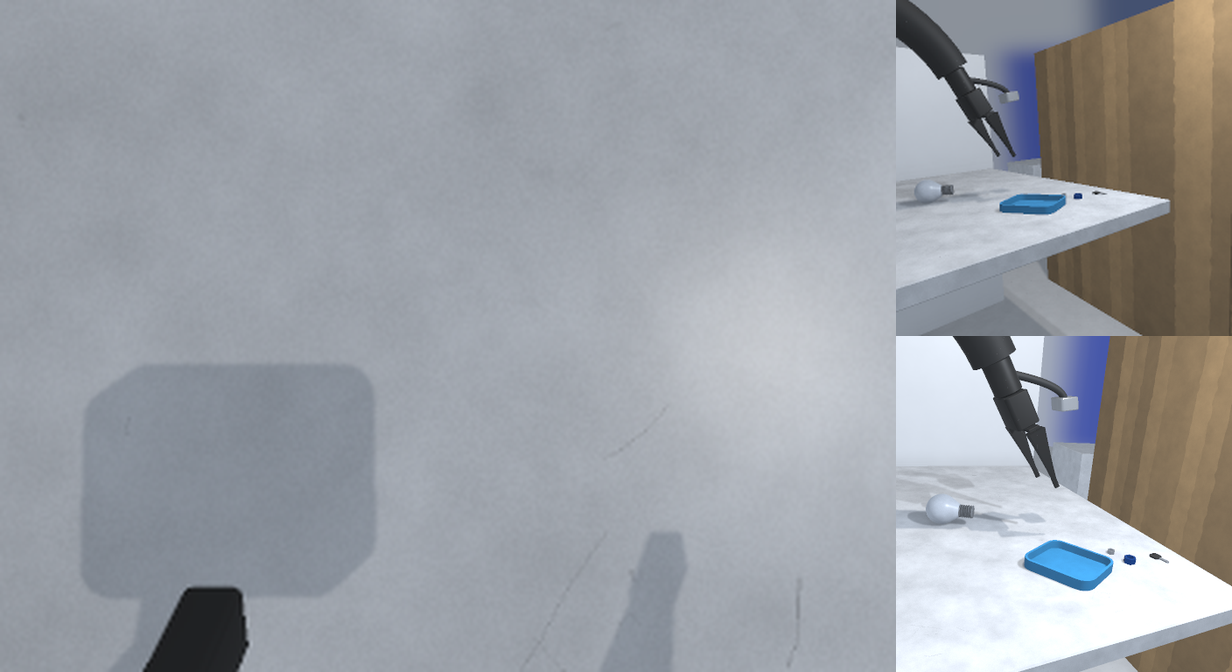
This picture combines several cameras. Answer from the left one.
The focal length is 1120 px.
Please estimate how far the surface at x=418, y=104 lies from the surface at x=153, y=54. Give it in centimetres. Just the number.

5.8

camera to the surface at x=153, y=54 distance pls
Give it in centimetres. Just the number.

24.5

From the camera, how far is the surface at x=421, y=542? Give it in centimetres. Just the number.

23.5

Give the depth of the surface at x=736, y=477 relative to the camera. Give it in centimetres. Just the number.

23.0

